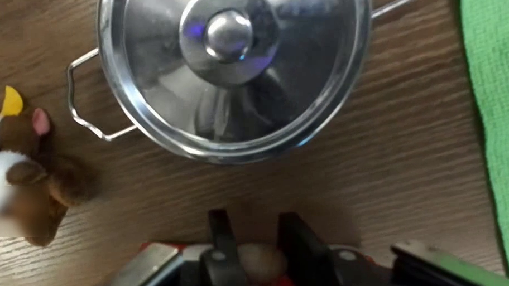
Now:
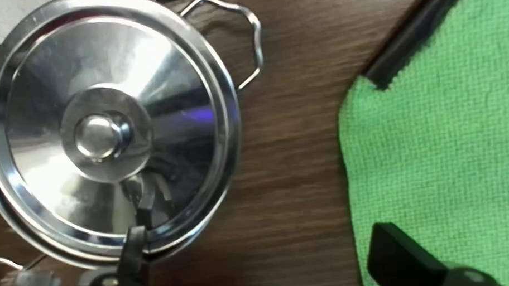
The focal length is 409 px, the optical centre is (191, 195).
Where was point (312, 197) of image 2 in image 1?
[417, 26]
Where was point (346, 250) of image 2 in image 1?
[457, 80]
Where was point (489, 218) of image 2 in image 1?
out of view
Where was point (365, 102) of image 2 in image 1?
out of view
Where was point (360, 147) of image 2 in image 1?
out of view
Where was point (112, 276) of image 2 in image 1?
on the gripper
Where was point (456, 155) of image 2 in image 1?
out of view
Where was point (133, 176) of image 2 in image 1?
moved
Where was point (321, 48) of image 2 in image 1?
out of view
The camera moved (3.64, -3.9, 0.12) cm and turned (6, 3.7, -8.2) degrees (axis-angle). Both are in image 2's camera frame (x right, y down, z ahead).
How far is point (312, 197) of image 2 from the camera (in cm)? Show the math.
Same point in image 1: (417, 26)
Lens distortion: small
Corrected for the turn = (417, 26) rotated by (-6, -3.7, 8.2) degrees = (394, 108)
Disparity in y = 108 - 197 = -89 px
Pixels from centre = 108 - 195 = -87 px
Depth = (focal length * move down - pixels from centre * move ahead) / disparity = (409 * (-3.9) - (-87) * 0.12) / (-89) = (-1595.1 - (-10.44)) / (-89) = -1584.66 / (-89) = 17.8 cm
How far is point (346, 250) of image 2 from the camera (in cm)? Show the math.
Same point in image 1: (457, 80)
Lens distortion: small
Corrected for the turn = (457, 80) rotated by (-6, -3.7, 8.2) degrees = (426, 163)
Disparity in y = 163 - 250 = -87 px
Pixels from centre = 163 - 195 = -32 px
Depth = (focal length * move down - pixels from centre * move ahead) / disparity = (409 * (-3.9) - (-32) * 0.12) / (-87) = (-1595.1 - (-3.84)) / (-87) = -1591.26 / (-87) = 18.3 cm
